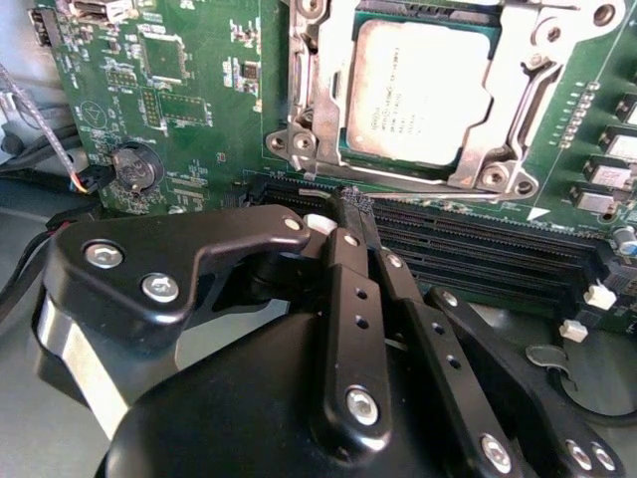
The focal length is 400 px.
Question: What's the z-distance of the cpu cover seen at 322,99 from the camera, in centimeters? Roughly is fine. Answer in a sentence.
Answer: The cpu cover seen at 322,99 is at a depth of 13 cm.

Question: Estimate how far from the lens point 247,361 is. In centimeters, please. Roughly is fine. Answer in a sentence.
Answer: Relative to the camera, point 247,361 sits at a depth of 7 cm.

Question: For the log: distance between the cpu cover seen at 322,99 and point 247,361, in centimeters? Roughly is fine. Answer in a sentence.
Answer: A straight line from the cpu cover seen at 322,99 to point 247,361 would be 9 cm long.

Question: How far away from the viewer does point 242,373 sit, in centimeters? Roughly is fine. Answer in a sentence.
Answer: The camera is separated from point 242,373 by 7 cm.

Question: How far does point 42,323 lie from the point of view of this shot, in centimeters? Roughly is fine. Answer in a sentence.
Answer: Relative to the camera, point 42,323 sits at a depth of 8 cm.

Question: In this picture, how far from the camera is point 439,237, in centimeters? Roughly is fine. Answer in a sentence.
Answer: Point 439,237 has a depth from the camera of 16 cm.

